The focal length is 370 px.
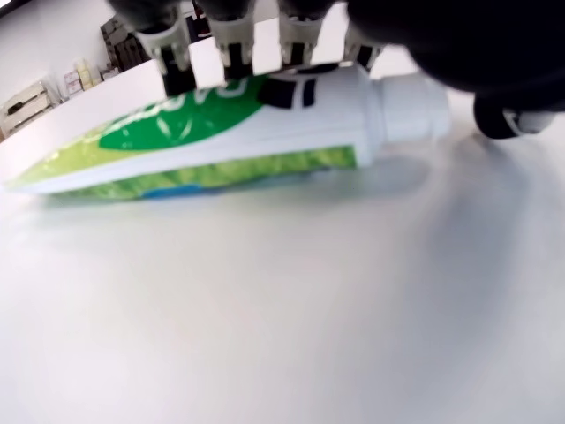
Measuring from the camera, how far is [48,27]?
3756 millimetres

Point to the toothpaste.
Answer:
(221,132)

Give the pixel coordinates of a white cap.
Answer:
[411, 107]
